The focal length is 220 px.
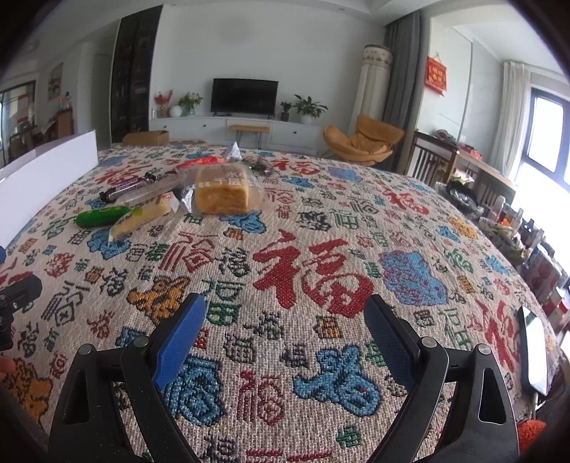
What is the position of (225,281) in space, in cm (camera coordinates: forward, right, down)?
(18.4, -4.9, 3.9)

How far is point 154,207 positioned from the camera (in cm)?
20.3

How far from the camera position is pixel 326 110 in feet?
8.165

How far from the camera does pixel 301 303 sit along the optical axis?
0.178m

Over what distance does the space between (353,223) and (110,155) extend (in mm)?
682

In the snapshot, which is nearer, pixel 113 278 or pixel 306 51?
pixel 113 278

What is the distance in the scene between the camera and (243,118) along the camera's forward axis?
2.420m

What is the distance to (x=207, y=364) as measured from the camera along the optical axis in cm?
12.0

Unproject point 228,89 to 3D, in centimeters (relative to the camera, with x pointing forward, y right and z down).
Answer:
(230.8, -68.6, -187.6)

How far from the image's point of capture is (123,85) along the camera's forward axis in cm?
196.5

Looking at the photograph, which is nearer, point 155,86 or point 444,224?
point 444,224

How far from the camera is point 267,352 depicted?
13.6 cm

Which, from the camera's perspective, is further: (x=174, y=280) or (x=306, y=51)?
(x=306, y=51)

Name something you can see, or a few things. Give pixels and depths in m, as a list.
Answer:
- patterned tabletop [320, 228]: 0.282 m
- bagged bread loaf [221, 192]: 0.254 m

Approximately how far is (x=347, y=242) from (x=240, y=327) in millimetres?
170

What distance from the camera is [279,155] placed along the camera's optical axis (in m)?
0.567

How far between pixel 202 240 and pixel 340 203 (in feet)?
0.757

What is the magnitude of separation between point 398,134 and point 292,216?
2242 millimetres
